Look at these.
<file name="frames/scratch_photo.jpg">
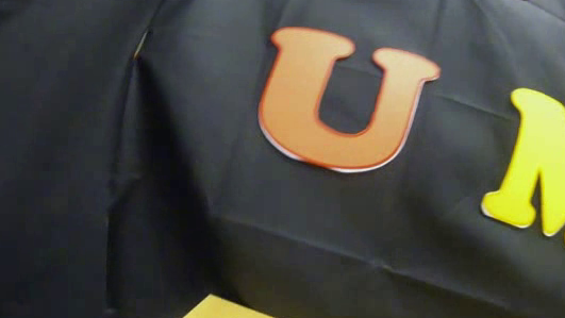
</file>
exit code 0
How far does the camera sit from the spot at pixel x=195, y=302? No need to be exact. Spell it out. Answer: sixty-three centimetres
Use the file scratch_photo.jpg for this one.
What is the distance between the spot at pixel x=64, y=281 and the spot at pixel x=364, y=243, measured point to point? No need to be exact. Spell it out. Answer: fifty-nine centimetres
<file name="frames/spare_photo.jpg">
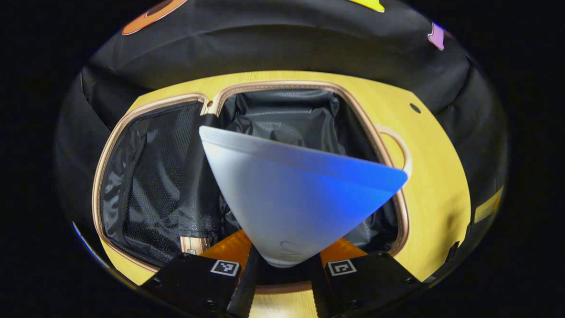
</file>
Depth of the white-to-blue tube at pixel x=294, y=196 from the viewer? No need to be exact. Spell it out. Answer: five centimetres
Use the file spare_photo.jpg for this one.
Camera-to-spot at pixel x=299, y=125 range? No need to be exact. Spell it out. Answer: twenty-five centimetres
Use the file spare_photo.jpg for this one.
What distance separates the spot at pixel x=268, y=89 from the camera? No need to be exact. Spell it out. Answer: twenty-two centimetres
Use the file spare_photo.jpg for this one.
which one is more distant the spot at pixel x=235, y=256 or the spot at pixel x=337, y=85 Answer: the spot at pixel x=337, y=85
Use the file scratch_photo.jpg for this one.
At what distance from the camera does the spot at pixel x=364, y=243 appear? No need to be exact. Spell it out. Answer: fifty-six centimetres
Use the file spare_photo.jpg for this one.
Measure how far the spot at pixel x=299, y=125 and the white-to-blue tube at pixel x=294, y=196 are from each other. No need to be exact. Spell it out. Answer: twenty-two centimetres
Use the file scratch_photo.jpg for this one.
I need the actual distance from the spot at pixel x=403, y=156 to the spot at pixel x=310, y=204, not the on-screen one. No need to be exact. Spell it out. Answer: nineteen centimetres
